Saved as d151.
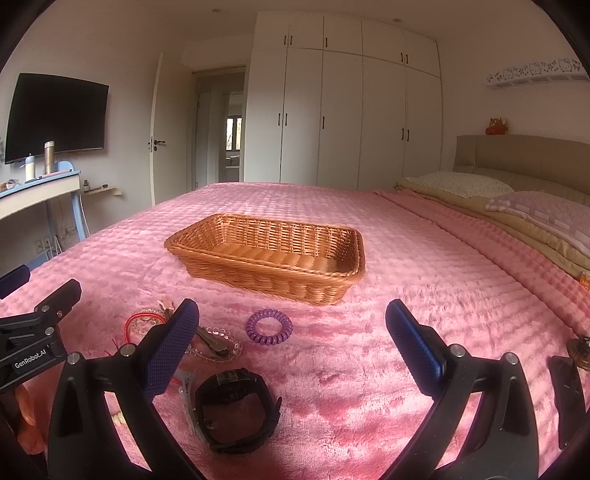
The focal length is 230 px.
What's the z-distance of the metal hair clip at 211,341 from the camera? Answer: 20.3 cm
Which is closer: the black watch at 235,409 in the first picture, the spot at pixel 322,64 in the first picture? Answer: The black watch at 235,409 in the first picture
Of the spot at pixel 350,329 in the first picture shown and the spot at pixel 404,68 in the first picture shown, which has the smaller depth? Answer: The spot at pixel 350,329 in the first picture shown
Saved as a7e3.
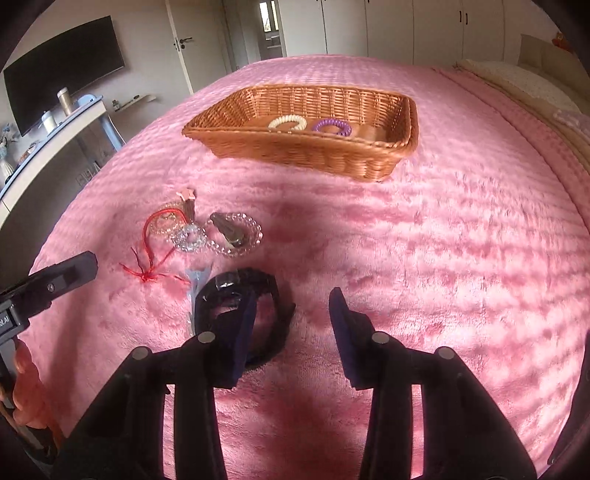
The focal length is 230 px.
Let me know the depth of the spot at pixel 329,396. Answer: 11.3 cm
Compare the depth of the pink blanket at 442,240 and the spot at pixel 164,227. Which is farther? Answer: The spot at pixel 164,227
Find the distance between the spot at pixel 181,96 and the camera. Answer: 167.6 cm
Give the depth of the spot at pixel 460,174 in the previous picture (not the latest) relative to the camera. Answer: 107.3 cm
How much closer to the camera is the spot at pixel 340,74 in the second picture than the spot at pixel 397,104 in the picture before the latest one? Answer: 125.9 cm
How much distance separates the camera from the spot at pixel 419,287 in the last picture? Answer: 15.0 cm
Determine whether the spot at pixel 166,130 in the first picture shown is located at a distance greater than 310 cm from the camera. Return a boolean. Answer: False
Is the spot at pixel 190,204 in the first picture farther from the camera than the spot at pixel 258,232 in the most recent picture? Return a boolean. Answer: True
